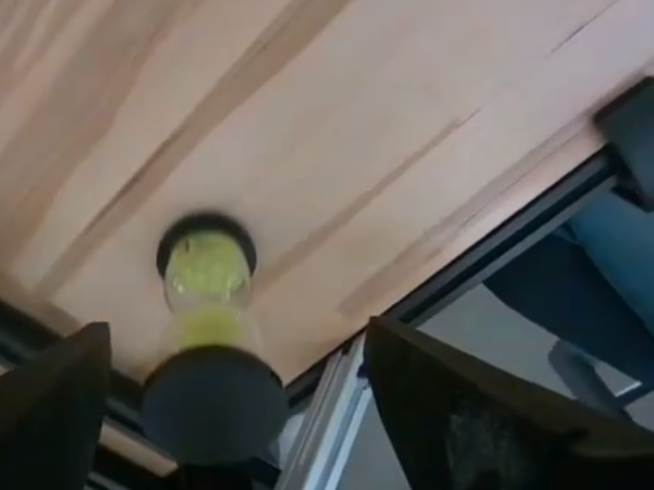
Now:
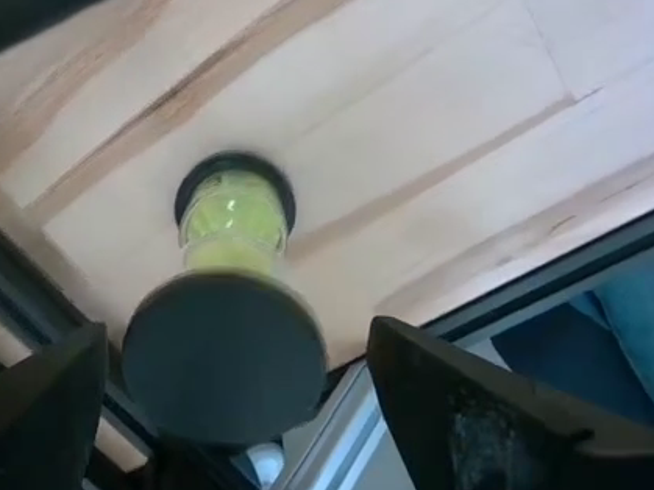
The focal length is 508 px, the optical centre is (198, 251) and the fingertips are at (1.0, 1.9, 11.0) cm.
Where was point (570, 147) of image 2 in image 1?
[465, 158]
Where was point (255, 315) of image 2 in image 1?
[229, 376]
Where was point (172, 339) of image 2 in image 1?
[174, 402]
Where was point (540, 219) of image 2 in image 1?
[452, 220]
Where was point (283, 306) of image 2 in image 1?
[251, 364]
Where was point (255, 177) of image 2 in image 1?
[215, 234]
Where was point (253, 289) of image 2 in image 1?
[228, 355]
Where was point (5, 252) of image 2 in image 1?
[24, 325]
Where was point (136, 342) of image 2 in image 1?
[150, 408]
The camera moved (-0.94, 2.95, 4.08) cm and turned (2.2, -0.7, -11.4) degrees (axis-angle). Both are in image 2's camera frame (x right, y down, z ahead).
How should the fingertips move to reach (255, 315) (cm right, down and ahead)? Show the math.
Match in image 1: (229, 376)
Lens distortion: small
Corrected for the turn = (229, 376) rotated by (-2.2, 0.7, 11.4) degrees = (208, 401)
Disparity in y = 401 - 315 = 86 px
Pixels from centre = 401 - 251 = 150 px
Depth = (focal length · move down - pixels from centre · move ahead) / disparity = (508 · 2.95 - 150 · 4.08) / 86 = (1498.6 - 612) / 86 = 886.6 / 86 = 10.3 cm
Right of the camera = (x - centre x) · depth / focal length = (255 - 198) · 10.3 / 508 = 1.2 cm
Down from the camera = (y - centre y) · depth / focal length = (315 - 251) · 10.3 / 508 = 1.3 cm
Offset = (right, down, depth) - fingertips = (1.2, 1.3, 10.3) - (1.0, 1.9, 11.0) = (0.2, -0.6, -0.7) cm
Between the fingers? yes
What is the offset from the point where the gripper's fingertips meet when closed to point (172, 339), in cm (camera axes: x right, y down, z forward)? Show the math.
Match in image 1: (174, 402)
Lens distortion: small
Corrected for the turn = (174, 402) rotated by (-2.2, 0.7, 11.4) degrees = (148, 416)
Disparity in y = 416 - 339 = 77 px
Pixels from centre = 416 - 251 = 165 px
Depth = (focal length · move down - pixels from centre · move ahead) / disparity = (508 · 2.95 - 165 · 4.08) / 77 = (1498.6 - 673.2) / 77 = 825.4 / 77 = 10.7 cm
Right of the camera = (x - centre x) · depth / focal length = (172 - 198) · 10.7 / 508 = -0.5 cm
Down from the camera = (y - centre y) · depth / focal length = (339 - 251) · 10.7 / 508 = 1.9 cm
Offset = (right, down, depth) - fingertips = (-0.5, 1.9, 10.7) - (1.0, 1.9, 11.0) = (-1.5, 0.0, -0.3) cm
Between the fingers? yes
